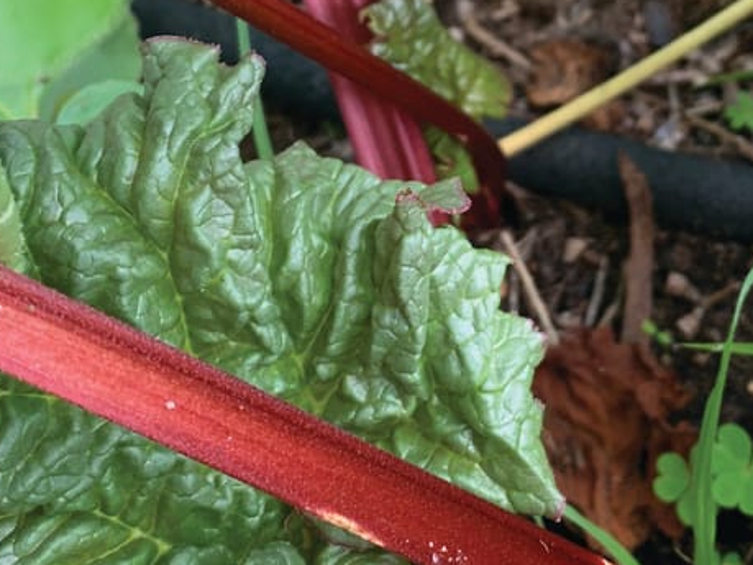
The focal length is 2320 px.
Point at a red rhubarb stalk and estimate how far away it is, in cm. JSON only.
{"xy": [299, 463], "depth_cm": 41.3}
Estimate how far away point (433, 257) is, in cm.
45.8
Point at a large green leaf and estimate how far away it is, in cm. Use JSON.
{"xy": [143, 516], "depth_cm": 47.0}
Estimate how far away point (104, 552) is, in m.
0.464
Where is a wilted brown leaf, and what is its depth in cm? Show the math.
Position in the image: (611, 429)
Edges: (588, 330), (638, 542)
Apparent size = √((638 − 588)² + (542 − 330)²) = 218 px
Real size ≈ 5.5 cm
Distance = focal length × real size / apparent size = 2320 × 5.5 / 218 = 58.5 cm
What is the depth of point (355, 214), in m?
0.473
